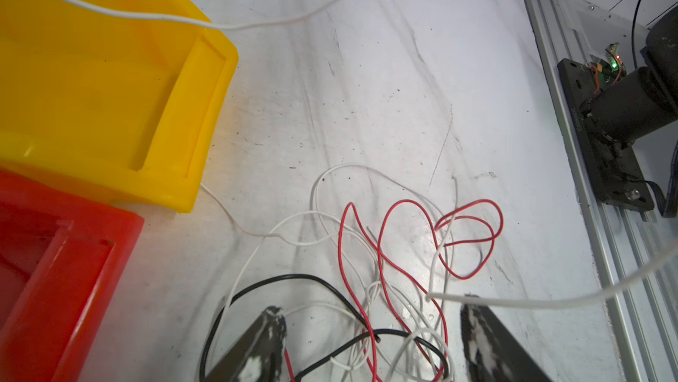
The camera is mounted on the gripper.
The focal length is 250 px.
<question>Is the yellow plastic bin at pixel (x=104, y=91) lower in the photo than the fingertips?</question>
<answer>no</answer>
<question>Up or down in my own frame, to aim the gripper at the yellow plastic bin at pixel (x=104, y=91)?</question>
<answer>up</answer>
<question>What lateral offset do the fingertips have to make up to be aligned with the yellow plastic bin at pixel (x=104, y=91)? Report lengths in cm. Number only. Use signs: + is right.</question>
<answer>-17.2</answer>
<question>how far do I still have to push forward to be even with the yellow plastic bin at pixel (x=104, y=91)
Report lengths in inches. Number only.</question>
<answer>4.5</answer>
